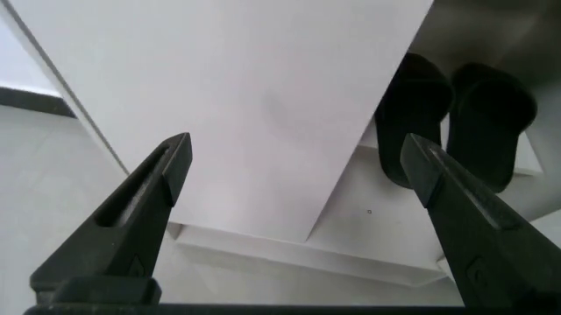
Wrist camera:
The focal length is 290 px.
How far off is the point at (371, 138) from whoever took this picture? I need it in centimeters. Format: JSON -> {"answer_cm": 33.4}
